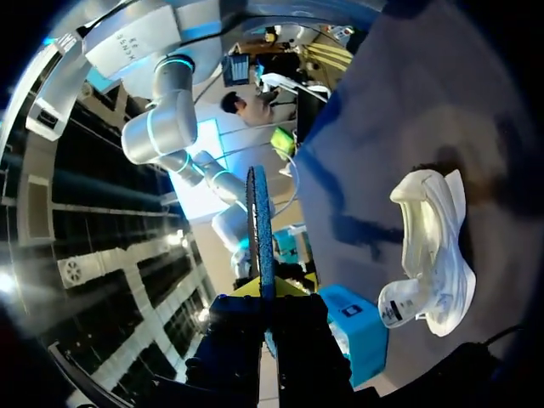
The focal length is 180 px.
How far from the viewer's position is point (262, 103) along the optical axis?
1.58 metres

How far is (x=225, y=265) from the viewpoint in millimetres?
2377

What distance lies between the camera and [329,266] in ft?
2.61

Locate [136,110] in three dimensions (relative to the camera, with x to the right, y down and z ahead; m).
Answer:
(-4.980, -3.646, 4.535)

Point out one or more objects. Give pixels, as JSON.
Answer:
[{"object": "shoe", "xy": [428, 252]}, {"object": "insole", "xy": [259, 229]}]

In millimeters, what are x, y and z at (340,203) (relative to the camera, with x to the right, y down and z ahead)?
(232, -15, 566)

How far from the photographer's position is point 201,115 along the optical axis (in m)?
2.12

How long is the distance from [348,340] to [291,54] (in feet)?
9.26

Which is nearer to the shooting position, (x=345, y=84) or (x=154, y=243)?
(x=345, y=84)

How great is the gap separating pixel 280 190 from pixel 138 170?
18.407 feet

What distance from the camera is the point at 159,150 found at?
331mm

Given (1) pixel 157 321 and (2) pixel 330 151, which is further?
(1) pixel 157 321

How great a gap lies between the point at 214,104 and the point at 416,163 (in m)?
2.56

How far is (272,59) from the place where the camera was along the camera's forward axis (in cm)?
175.6

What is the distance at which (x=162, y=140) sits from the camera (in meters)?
0.32

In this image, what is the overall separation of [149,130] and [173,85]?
138 millimetres

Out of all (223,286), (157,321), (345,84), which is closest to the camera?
(345,84)

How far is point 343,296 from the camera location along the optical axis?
0.58 metres
